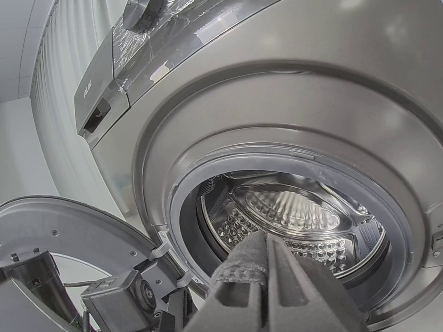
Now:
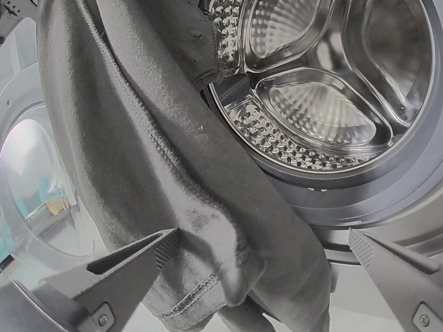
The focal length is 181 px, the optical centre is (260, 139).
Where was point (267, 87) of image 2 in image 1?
[243, 191]
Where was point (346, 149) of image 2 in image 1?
[318, 239]
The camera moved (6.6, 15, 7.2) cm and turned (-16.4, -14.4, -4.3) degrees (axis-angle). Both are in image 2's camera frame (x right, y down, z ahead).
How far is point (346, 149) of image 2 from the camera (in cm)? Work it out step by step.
In image 1: (318, 239)
Lens distortion: too large to triangulate
Depth ≈ 43.3 cm
